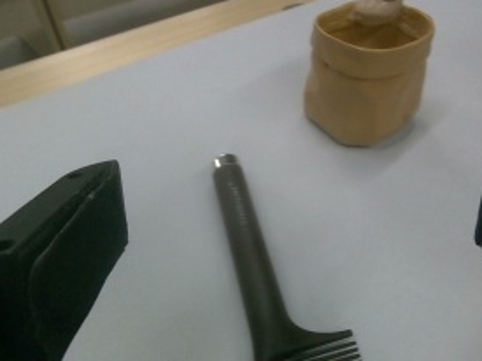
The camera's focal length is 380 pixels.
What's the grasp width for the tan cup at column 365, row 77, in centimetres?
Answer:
About 7.2 cm, judging by the image.
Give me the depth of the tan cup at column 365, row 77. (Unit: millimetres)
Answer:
Maybe 224 mm.
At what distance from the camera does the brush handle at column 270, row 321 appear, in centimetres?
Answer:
Its depth is about 16.7 cm.
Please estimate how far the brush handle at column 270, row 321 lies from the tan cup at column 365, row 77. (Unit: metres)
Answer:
Estimated: 0.143 m.
